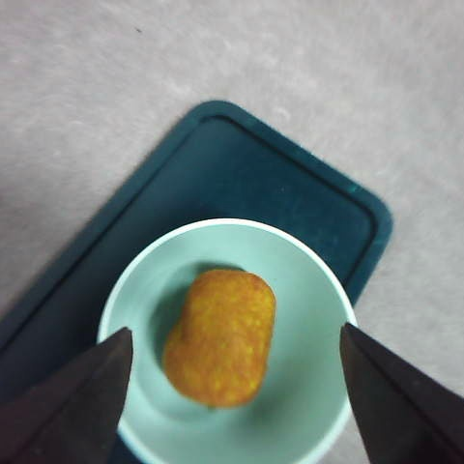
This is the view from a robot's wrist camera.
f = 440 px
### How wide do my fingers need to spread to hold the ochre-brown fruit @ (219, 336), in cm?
5.1

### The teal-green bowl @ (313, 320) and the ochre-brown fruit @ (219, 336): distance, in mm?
56

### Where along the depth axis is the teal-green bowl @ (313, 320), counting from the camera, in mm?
236

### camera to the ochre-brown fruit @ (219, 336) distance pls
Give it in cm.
21.0

